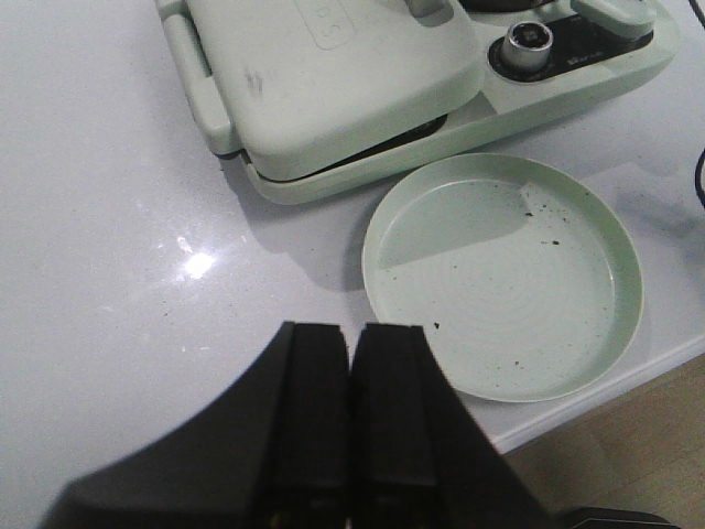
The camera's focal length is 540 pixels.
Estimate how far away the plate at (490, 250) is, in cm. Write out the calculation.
Physical size ≈ 18.5 cm
Opposite edges: (401, 181), (610, 366)
Apparent size = √((610 − 401)² + (366 − 181)²) = 279 px
Depth = focal length × physical size / apparent size = 540 × 18.5 / 279 = 35.8 cm
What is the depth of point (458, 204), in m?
0.414
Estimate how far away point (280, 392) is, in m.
0.088
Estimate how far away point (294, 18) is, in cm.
35.8
